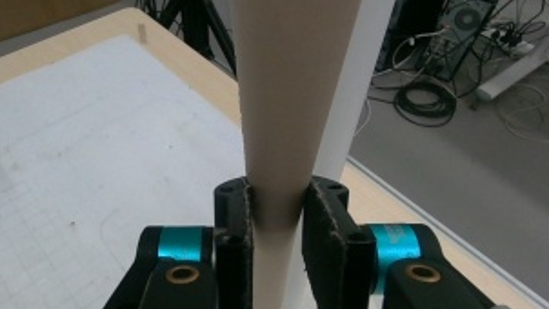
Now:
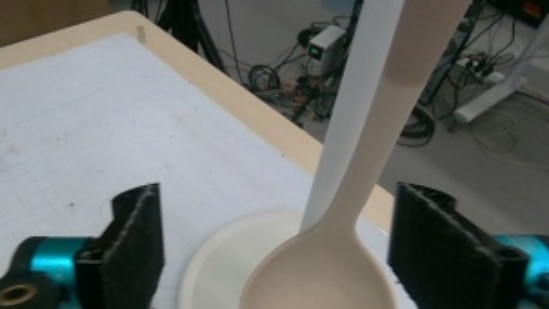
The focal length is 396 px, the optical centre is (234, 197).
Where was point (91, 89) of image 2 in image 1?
[92, 99]
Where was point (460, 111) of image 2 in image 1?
[483, 87]
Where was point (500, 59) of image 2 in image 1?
[530, 27]
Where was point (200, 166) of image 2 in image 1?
[199, 179]
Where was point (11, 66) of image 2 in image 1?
[14, 76]
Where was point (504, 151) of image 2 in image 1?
[530, 129]
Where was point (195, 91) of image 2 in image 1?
[195, 97]
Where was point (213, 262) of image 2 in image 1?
hidden
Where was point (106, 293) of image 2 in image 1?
on the gripper
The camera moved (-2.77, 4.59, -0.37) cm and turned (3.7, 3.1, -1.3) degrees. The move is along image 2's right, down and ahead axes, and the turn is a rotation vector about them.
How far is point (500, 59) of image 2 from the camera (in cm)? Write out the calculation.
Match in image 1: (530, 27)
Lens distortion: small
Without the rotation = (530, 27) rotated by (-3.7, -3.1, 1.3) degrees = (495, 68)
Parallax in y = 68 − 59 = 9 px, too small to triangulate
Depth by eye ≈ 181.9 cm
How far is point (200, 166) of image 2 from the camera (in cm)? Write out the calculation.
Match in image 1: (199, 179)
Lens distortion: small
Without the rotation = (199, 179) rotated by (-3.7, -3.1, 1.3) degrees = (177, 204)
Parallax in y = 204 − 166 = 38 px
Pixels from centre = 204 − 197 = 7 px
Depth = (focal length × move down − pixels from centre × move ahead) / parallax = (396 × 4.59 − 7 × (-0.37)) / 38 = (1817.64 − (-2.59)) / 38 = 1820.23 / 38 = 47.9 cm
